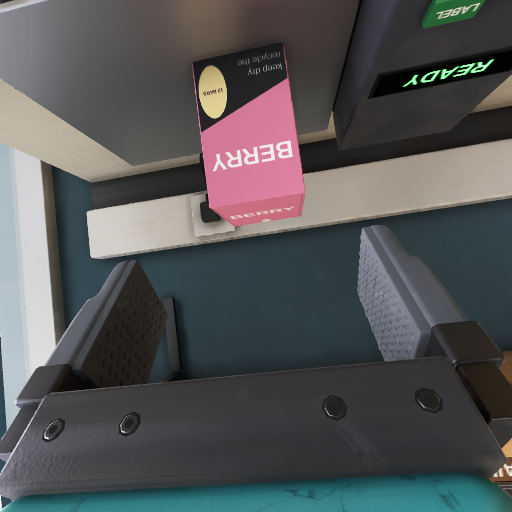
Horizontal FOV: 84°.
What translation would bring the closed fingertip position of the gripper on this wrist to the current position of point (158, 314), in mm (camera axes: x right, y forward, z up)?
(-45, 4, -18)

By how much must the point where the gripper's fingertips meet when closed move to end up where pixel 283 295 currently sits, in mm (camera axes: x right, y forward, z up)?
(58, 461, -73)

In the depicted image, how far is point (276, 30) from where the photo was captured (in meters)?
0.227

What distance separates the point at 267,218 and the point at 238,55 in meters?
0.150

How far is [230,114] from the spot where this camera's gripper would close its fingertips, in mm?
169

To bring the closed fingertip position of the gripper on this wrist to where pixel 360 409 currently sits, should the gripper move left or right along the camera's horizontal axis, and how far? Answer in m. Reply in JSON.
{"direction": "right", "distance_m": 0.022}

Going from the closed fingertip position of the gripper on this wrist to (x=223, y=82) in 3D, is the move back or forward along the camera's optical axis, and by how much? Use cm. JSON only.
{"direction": "forward", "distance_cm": 11.1}

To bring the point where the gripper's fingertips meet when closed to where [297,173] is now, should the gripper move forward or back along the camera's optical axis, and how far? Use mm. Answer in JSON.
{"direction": "forward", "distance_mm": 99}

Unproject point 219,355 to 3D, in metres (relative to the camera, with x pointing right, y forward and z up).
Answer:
(-0.077, 0.602, -0.210)

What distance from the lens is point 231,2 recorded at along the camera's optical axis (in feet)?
0.652

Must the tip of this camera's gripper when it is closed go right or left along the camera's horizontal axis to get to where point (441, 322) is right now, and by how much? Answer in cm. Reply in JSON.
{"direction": "right", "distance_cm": 4.9}

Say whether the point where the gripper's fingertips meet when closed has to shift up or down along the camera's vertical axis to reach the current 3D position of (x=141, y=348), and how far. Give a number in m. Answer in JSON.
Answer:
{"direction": "down", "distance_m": 0.029}

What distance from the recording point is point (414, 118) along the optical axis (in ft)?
1.025

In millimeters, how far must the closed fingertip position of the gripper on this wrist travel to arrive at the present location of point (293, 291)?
470

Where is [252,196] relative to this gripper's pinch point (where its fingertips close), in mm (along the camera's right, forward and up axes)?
(-1, 102, 58)

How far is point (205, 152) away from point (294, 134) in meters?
0.075

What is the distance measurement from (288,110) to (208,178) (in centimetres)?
8.6

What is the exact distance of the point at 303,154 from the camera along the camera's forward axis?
0.588 metres

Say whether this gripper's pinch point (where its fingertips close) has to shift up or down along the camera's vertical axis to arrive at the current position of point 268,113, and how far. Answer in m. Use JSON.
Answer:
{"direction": "up", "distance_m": 0.127}

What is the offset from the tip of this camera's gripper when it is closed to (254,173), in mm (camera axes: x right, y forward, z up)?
(0, 103, 77)
